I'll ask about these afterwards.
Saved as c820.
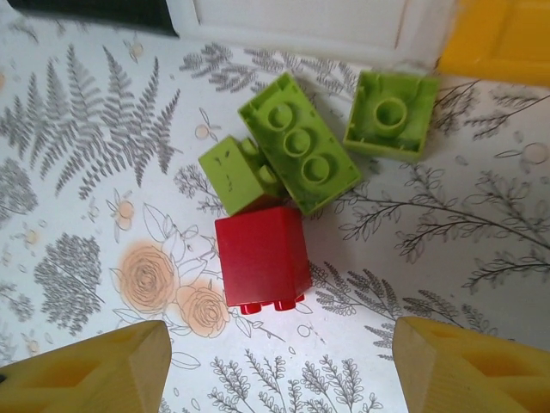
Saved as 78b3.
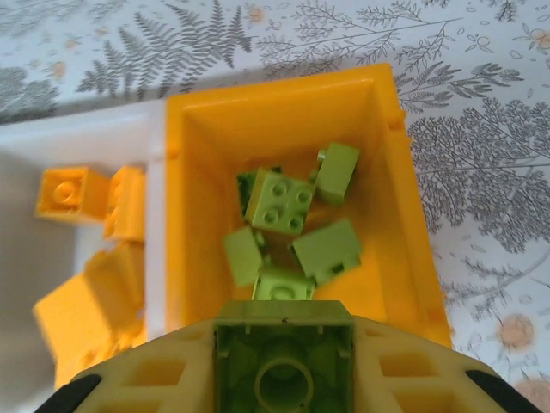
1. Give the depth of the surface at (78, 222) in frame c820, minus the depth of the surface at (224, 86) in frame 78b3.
-2.2 inches.
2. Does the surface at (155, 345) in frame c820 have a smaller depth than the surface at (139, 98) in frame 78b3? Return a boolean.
True
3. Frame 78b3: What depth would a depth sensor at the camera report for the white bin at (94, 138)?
About 7.6 inches.
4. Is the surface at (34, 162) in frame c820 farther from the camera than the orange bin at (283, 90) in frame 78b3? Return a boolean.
True
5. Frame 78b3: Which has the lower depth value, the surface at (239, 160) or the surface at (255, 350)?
The surface at (255, 350).
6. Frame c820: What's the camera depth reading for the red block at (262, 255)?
About 5.5 inches.
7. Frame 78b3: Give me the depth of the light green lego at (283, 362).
About 2.8 inches.
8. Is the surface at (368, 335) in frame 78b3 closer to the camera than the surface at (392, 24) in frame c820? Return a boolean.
True
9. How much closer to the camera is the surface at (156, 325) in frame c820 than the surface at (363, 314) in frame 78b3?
4.9 inches.
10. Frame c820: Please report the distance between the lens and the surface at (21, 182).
About 9.1 inches.
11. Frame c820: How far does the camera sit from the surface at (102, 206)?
About 8.2 inches.
